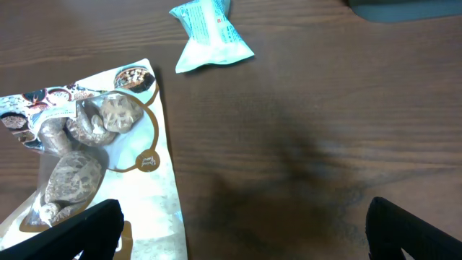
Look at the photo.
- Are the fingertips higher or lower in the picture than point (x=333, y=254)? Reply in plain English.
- In the picture, the fingertips appear higher than point (x=333, y=254).
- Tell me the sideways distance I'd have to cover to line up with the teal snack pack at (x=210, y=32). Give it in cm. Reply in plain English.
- The left/right gap between the gripper fingers and the teal snack pack at (x=210, y=32) measures 2.4 cm to the left.
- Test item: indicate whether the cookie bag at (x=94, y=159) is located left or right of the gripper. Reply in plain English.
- To reach the cookie bag at (x=94, y=159), the hand has to go left.
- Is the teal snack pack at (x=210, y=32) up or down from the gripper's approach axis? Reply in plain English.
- In gripper coordinates, the vertical direction toward the teal snack pack at (x=210, y=32) is up.
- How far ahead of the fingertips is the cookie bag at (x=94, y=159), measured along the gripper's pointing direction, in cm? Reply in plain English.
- Ignoring sideways offset, the cookie bag at (x=94, y=159) is ahead of the fingertips along the approach axis by 11.4 cm.
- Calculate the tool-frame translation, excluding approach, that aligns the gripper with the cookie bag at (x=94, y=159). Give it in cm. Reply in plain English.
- The alignment correction needed for the cookie bag at (x=94, y=159) in gripper coordinates is 13.0 cm to the left and 4.9 cm down.
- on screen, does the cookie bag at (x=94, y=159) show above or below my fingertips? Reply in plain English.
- In the 2D image, the cookie bag at (x=94, y=159) is above the fingertips.
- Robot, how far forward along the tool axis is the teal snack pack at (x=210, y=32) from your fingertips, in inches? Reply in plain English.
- The gripper's remaining advance to be level with the teal snack pack at (x=210, y=32) is 8.2 in.
